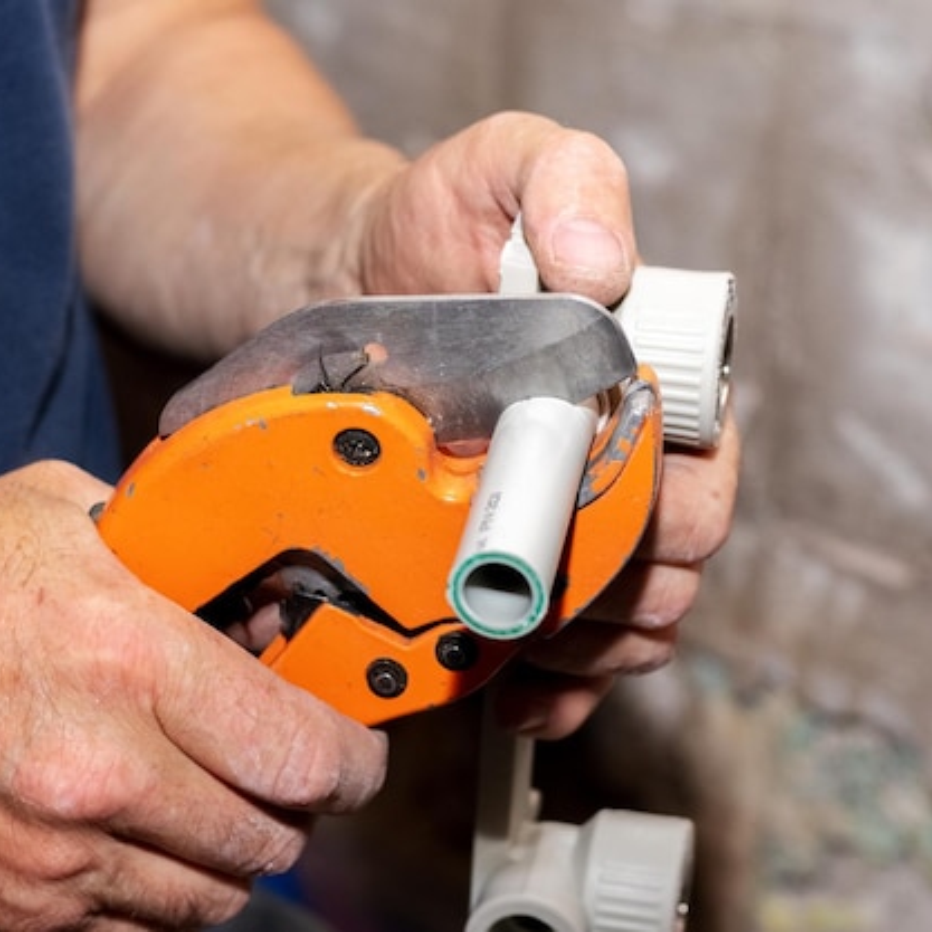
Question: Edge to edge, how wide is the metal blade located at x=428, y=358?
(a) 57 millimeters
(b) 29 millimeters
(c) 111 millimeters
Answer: b

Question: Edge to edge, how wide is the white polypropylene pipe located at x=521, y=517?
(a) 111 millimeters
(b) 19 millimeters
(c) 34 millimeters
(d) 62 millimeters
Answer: b

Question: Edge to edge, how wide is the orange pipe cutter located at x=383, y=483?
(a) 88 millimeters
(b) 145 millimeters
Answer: a

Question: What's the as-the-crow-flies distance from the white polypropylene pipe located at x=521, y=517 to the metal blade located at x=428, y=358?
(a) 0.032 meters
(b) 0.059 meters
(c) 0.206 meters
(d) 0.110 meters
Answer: b

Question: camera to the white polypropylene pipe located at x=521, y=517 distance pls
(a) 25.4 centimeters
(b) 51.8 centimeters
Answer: b

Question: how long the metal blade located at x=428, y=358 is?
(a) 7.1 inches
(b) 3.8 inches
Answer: b

